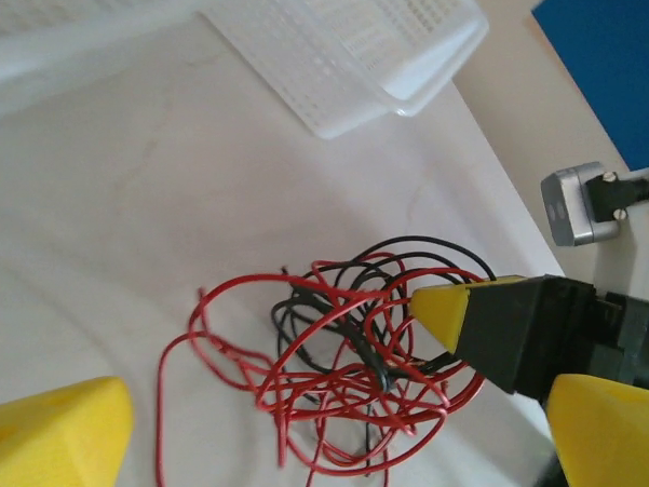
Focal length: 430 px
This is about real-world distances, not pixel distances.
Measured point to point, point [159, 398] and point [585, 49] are 677 millimeters apart.
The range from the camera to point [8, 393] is 210 millimeters.
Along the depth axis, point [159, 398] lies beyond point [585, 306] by 45 millimeters.
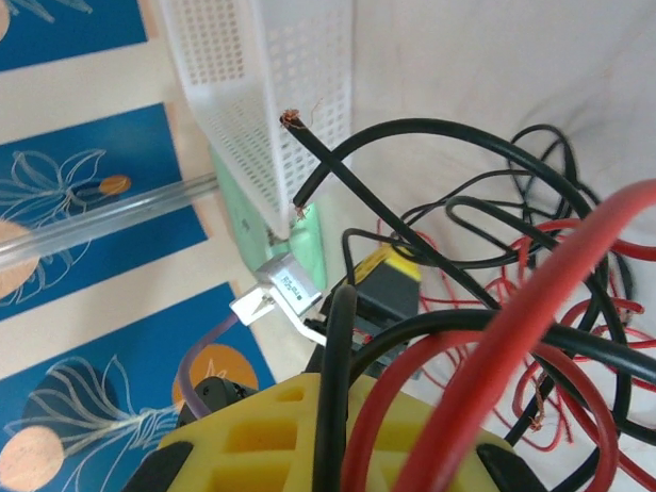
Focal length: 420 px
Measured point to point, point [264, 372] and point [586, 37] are 779 millimeters apart.
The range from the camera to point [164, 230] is 928 millimeters.
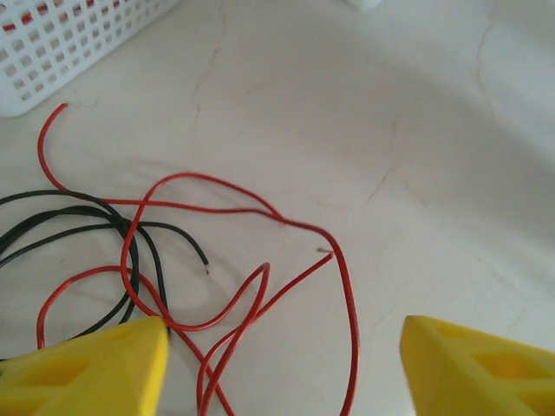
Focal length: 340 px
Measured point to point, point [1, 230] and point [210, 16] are 242 millimeters apart.
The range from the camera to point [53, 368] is 70 millimeters.
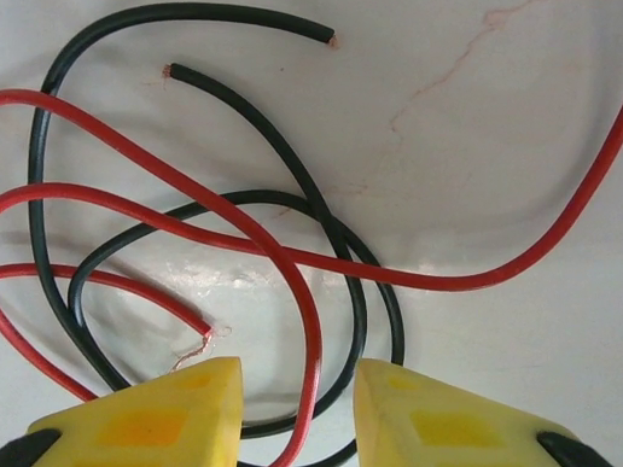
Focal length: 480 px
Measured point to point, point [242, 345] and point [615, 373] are 99 millimeters apart.
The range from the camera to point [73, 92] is 105 millimeters.
